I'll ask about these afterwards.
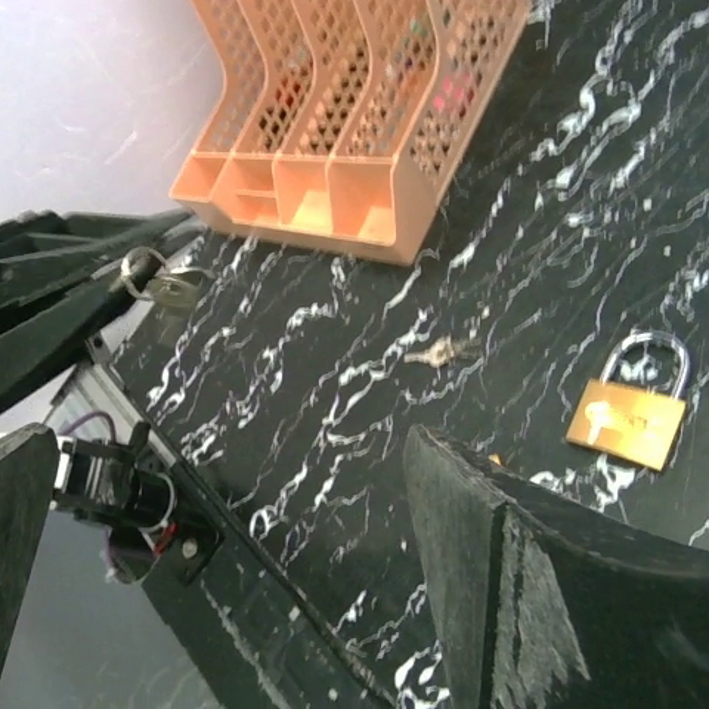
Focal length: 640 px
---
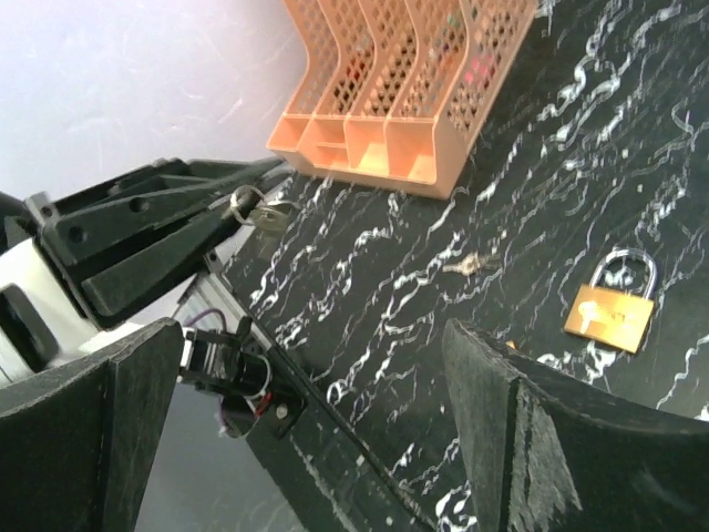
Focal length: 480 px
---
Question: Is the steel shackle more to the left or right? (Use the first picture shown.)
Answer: right

